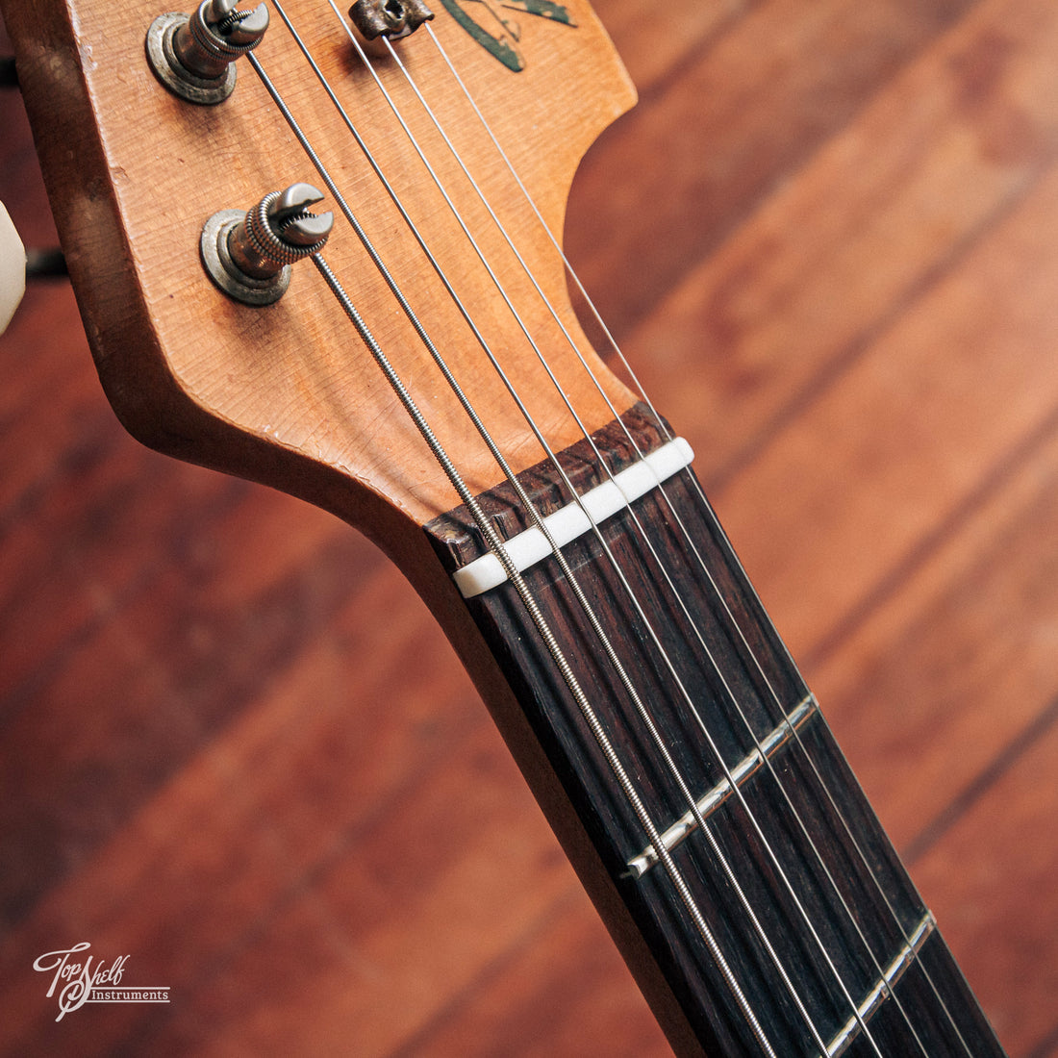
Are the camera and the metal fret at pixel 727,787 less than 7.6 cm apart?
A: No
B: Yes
A
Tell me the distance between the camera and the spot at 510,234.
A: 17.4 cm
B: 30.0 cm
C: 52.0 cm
A
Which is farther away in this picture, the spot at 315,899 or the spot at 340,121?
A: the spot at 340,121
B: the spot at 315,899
B
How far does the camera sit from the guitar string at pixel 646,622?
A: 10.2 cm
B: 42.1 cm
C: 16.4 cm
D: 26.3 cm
C
